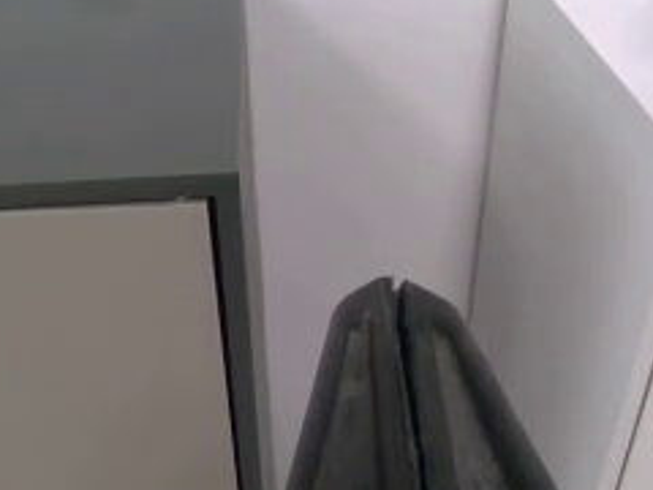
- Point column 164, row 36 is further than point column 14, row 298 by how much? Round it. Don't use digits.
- ten centimetres
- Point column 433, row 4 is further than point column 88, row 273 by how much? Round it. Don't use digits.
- twenty-four centimetres
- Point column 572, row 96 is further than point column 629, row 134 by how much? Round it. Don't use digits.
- seven centimetres
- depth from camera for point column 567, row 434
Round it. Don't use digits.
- forty-eight centimetres
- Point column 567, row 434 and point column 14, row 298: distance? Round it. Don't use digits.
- thirty centimetres
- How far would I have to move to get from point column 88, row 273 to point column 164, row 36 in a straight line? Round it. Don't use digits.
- fifteen centimetres
